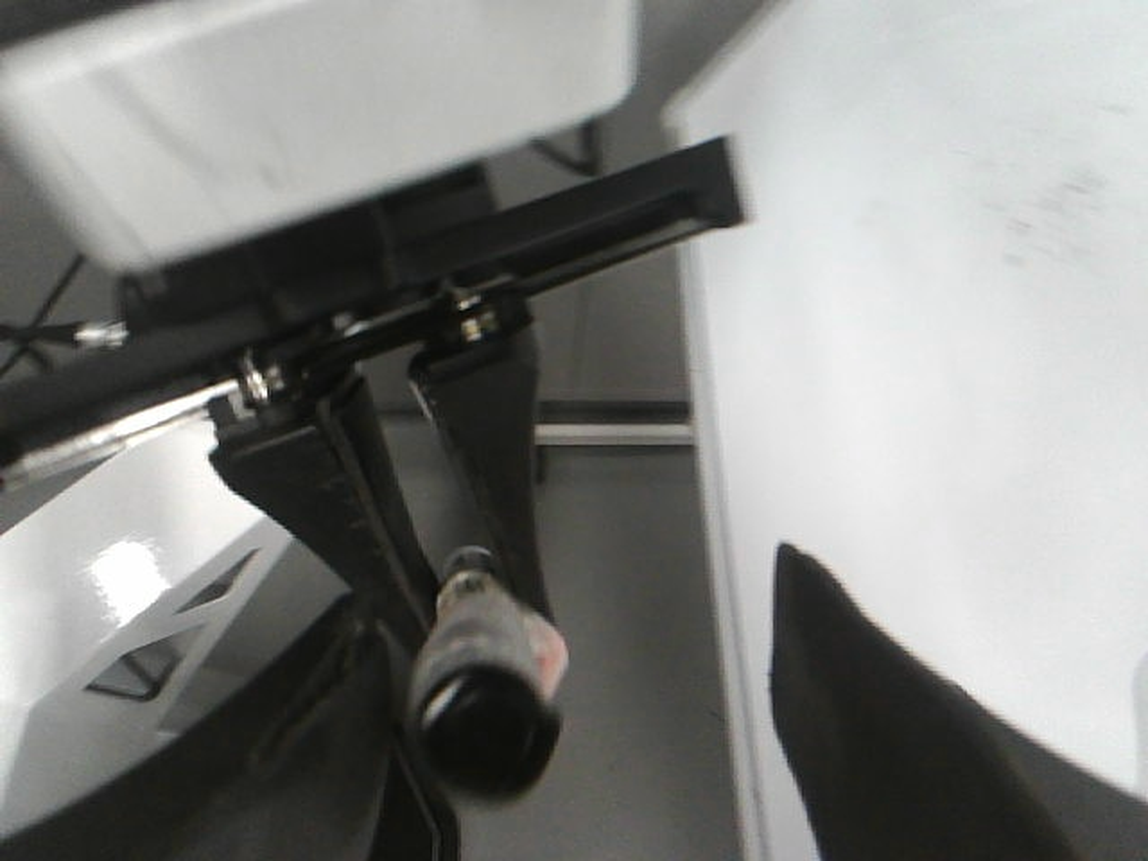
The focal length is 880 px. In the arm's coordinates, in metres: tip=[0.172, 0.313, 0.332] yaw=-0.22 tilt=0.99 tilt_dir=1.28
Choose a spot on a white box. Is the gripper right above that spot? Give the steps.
White box: at (269, 108)
Spot straight below the gripper: (577, 700)
Error right in the image ≈ -0.038 m
Error up in the image ≈ 0.038 m
Image right, in the arm's axes = (cos(yaw), sin(yaw)) = (cos(-0.22), sin(-0.22)) = (0.976, -0.218)
Image up, in the arm's axes = (-sin(yaw), cos(yaw)) = (0.218, 0.976)
Move = error right * image right + error up * image up = -0.038 * (0.976, -0.218) + 0.038 * (0.218, 0.976) = (-0.029, 0.045) m
Target = tip + move = (0.172, 0.313) + (-0.029, 0.045) = (0.143, 0.358) m
Distance to move = sqrt((-0.029)^2 + 0.045^2) = 0.054 m
Lined up (within 0.02 m)? 0.054 >= 0.02, so no
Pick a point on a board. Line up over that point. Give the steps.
Board: at (933, 269)
Spot straight below the gripper: (577, 700)
Error right in the image ≈ 0.214 m
Error up in the image ≈ 0.294 m
Image right, in the arm's axes = (cos(yaw), sin(yaw)) = (cos(-0.22), sin(-0.22)) = (0.976, -0.218)
Image up, in the arm's axes = (-sin(yaw), cos(yaw)) = (0.218, 0.976)
Move = error right * image right + error up * image up = 0.214 * (0.976, -0.218) + 0.294 * (0.218, 0.976) = (0.273, 0.240) m
Target = tip + move = (0.172, 0.313) + (0.273, 0.240) = (0.445, 0.553) m
Distance to move = sqrt(0.273^2 + 0.240^2) = 0.363 m
Already lined up (within 0.02 m)? 0.363 >= 0.02, so no
